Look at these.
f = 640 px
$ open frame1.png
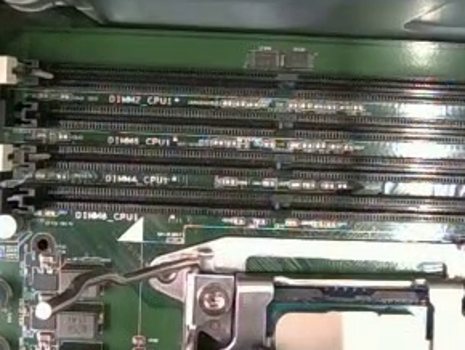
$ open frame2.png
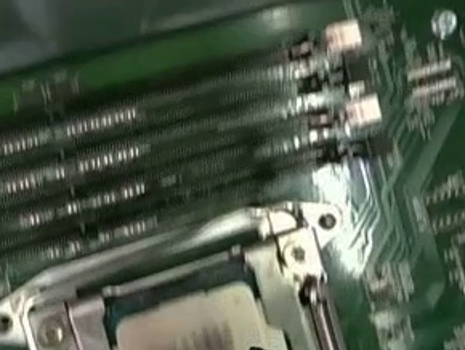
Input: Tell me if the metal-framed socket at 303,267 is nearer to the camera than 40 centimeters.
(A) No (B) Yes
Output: B
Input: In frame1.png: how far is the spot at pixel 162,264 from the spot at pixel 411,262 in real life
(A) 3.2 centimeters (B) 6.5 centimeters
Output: B
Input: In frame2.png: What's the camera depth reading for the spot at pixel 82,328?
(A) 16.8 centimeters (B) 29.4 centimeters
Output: A
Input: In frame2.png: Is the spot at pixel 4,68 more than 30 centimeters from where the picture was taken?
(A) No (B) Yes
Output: A
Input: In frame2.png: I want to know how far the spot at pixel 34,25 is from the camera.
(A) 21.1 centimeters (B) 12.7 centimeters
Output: B
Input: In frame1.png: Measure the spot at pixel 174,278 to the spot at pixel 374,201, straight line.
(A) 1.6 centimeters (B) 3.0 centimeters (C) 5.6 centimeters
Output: C
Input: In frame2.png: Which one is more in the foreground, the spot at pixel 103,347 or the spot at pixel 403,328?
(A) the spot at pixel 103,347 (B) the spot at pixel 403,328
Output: A
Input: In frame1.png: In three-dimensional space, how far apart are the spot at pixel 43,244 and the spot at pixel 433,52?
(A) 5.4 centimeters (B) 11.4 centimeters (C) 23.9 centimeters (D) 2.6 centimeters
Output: B
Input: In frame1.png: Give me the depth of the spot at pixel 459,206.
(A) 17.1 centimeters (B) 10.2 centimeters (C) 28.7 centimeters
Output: A
